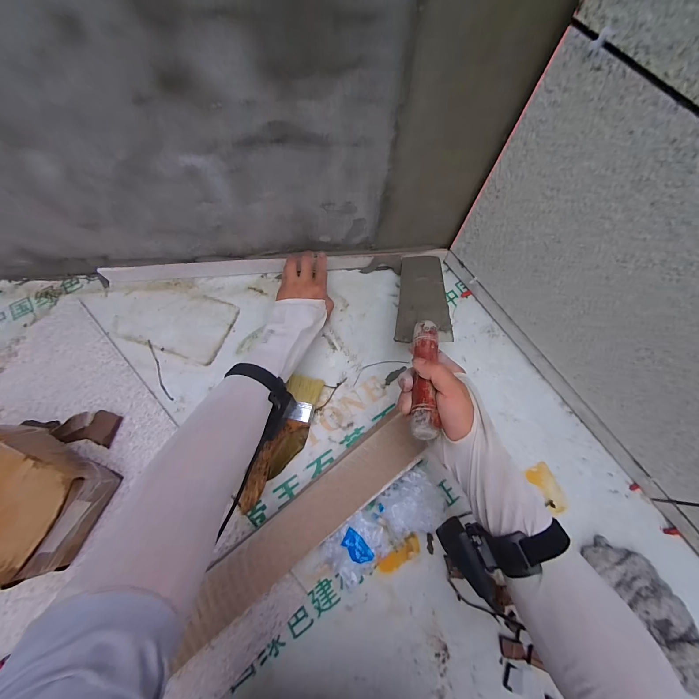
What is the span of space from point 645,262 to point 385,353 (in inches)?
12.94

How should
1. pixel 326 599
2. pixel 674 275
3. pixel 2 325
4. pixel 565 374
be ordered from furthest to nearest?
pixel 2 325 → pixel 565 374 → pixel 326 599 → pixel 674 275

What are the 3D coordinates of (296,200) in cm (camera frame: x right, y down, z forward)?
(-7.5, -21.2, 44.2)

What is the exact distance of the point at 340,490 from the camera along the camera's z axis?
420 millimetres

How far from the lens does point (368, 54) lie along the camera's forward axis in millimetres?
338

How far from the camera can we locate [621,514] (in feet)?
1.473

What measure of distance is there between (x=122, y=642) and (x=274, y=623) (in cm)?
27.4

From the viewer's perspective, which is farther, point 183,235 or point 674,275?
point 183,235

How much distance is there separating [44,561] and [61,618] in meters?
0.267

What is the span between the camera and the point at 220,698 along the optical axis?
36.8 centimetres

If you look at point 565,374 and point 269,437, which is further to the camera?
point 565,374

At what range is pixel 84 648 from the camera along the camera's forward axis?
7.00 inches

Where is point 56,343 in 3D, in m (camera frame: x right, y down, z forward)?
(-0.496, -0.009, 0.528)

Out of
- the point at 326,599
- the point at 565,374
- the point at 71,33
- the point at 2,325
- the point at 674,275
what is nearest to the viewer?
the point at 71,33

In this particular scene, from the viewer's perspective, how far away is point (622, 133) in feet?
0.892

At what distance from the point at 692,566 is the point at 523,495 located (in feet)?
1.193

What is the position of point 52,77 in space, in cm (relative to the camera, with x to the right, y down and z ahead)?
(-26.9, -24.7, 28.3)

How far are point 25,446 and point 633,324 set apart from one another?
0.746 meters

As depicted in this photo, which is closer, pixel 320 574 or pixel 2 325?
pixel 320 574

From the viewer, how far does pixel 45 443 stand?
1.384ft

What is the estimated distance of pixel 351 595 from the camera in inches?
16.13

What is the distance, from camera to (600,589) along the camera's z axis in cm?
26.7

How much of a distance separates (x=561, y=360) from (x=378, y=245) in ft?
1.092
